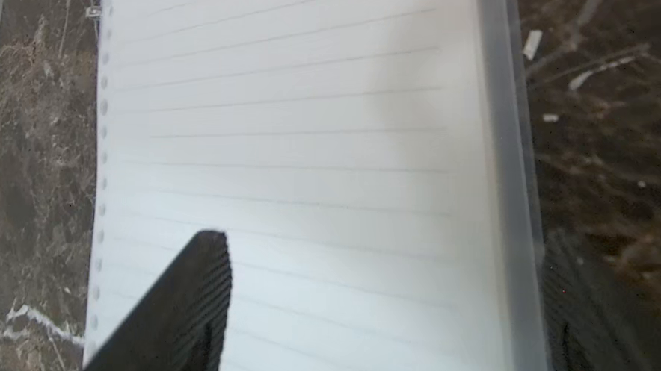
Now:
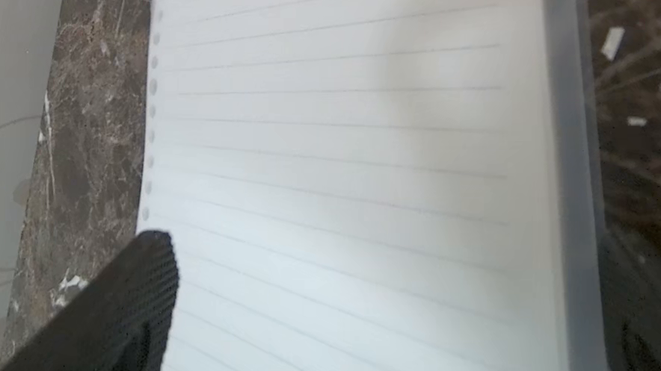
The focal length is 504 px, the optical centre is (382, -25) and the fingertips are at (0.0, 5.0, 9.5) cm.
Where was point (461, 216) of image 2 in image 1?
[408, 211]
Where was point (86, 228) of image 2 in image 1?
[33, 255]
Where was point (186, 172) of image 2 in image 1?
[140, 190]
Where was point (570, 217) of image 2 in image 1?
[508, 211]
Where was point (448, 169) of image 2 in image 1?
[397, 169]
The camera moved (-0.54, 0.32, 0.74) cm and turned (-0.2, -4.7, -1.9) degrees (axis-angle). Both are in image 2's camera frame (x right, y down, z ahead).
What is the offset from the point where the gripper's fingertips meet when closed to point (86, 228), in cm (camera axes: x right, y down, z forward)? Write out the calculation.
In image 1: (33, 255)
Lens distortion: small
With the camera's turn undone = (33, 255) rotated by (0.2, 4.7, 1.9) degrees = (83, 228)
Disparity in x = 83 - 86 = -3 px, too small to triangulate
Estimated depth ≈ 25.6 cm
Right of the camera ≈ -15.1 cm
Down from the camera ≈ 12.1 cm
Offset = (right, down, depth) - fingertips = (-15.1, 12.1, 25.6) - (0.0, 5.0, 9.5) = (-15.1, 7.1, 16.1) cm
Between the fingers? no
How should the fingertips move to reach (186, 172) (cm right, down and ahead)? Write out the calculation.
In image 1: (140, 190)
Lens distortion: small
With the camera's turn undone = (140, 190) rotated by (0.2, 4.7, 1.9) degrees = (183, 173)
Disparity in x = 183 - 186 = -3 px, too small to triangulate
Estimated depth ≈ 20.0 cm
Right of the camera ≈ -7.8 cm
Down from the camera ≈ 7.3 cm
Offset = (right, down, depth) - fingertips = (-7.8, 7.3, 20.0) - (0.0, 5.0, 9.5) = (-7.8, 2.3, 10.5) cm
Between the fingers? no
